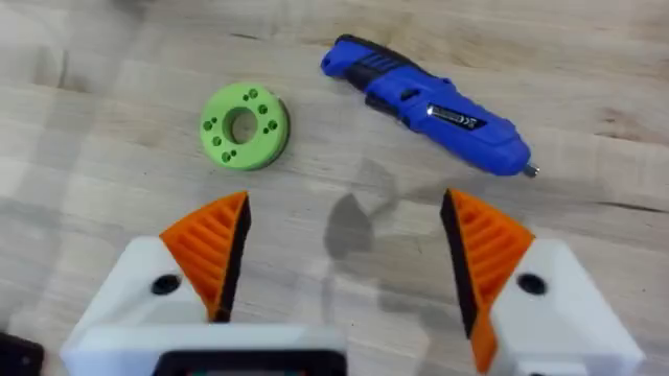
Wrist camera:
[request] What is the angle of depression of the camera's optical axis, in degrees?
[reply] 79 degrees.
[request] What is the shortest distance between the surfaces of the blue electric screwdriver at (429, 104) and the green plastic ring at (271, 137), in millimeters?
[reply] 52 mm.
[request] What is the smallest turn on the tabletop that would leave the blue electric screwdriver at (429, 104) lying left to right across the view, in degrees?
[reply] 34 degrees.
